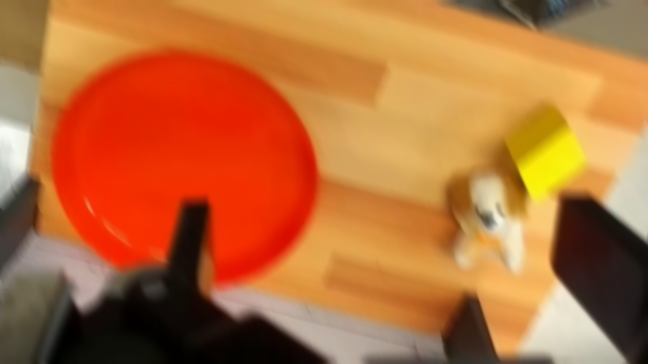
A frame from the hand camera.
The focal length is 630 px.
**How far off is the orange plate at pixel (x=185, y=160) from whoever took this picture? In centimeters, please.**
44.8 centimetres

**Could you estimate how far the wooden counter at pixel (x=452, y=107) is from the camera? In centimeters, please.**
42.8 centimetres

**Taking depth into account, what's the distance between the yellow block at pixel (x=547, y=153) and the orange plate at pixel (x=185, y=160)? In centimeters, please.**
24.3 centimetres

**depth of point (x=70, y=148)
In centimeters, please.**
44.9 centimetres

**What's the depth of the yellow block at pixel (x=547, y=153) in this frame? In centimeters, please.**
40.6 centimetres

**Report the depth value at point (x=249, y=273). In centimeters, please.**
47.1 centimetres

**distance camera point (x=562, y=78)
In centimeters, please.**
42.2 centimetres

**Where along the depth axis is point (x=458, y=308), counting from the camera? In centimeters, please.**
50.0 centimetres

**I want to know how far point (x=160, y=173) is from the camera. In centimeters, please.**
45.3 centimetres

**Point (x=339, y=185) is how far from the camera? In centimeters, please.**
45.6 centimetres

